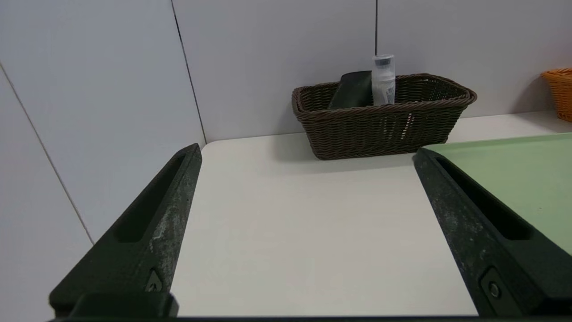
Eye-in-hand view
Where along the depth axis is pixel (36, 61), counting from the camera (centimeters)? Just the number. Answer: 27.1
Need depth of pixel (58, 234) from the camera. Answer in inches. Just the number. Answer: 11.0
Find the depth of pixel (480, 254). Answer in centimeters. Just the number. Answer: 8.0
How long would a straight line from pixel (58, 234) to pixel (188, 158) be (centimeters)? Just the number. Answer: 26.5
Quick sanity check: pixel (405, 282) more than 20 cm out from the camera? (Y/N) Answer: Y
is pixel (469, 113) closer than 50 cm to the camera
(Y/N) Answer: N
